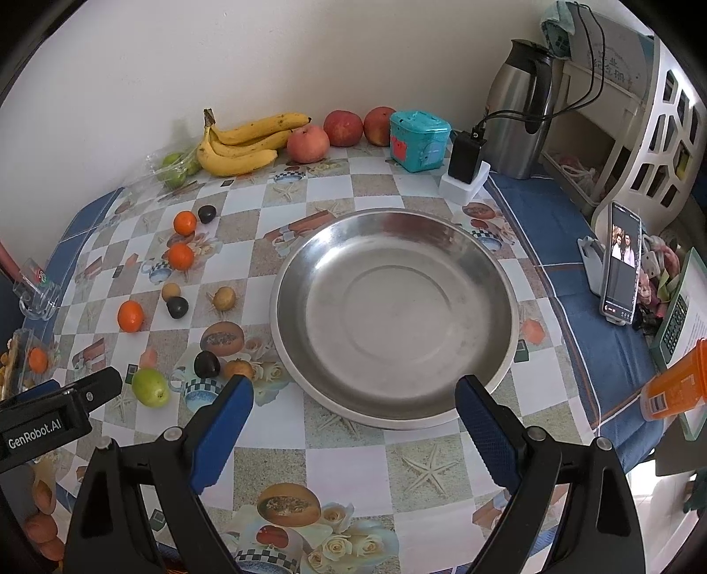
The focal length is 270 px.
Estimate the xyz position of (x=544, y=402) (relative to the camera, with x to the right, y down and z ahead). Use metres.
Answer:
(0.192, 0.099, 0.208)

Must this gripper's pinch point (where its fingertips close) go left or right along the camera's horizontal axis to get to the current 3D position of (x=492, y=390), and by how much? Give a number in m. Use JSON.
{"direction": "right", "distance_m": 0.111}

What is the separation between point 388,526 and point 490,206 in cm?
41.8

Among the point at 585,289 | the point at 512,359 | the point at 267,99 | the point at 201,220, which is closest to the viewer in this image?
the point at 512,359

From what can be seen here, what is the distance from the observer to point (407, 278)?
290mm

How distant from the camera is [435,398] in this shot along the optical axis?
217 millimetres

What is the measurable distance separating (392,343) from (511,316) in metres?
0.120

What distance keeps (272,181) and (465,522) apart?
0.499 metres

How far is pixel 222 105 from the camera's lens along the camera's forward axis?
1.331ft

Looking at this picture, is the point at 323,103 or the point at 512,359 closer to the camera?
the point at 512,359

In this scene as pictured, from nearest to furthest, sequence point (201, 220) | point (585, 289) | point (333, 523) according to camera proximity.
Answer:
point (333, 523)
point (585, 289)
point (201, 220)

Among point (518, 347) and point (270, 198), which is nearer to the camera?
point (518, 347)

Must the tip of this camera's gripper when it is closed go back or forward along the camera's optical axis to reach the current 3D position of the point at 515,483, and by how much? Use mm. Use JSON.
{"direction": "back", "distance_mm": 76}

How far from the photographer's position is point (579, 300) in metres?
0.265

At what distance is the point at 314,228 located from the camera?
33.3 centimetres

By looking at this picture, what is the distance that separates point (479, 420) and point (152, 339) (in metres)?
0.335

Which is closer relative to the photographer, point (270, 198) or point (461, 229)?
point (461, 229)

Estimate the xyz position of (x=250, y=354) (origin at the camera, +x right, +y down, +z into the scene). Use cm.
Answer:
(-10.1, 5.0, 25.1)

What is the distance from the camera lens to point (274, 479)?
0.187 meters

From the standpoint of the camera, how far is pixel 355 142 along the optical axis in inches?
17.41

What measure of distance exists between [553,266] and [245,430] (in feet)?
1.363

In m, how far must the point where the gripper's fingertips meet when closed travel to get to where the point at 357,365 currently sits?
0.114

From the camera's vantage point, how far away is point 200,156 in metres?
0.396

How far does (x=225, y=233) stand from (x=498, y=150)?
1.578 feet

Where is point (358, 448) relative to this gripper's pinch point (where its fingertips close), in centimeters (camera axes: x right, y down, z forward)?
(0.4, 8.4, 7.4)

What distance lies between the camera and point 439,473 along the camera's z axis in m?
0.184

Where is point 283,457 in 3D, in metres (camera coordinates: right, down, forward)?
(-0.059, 0.131, 0.199)
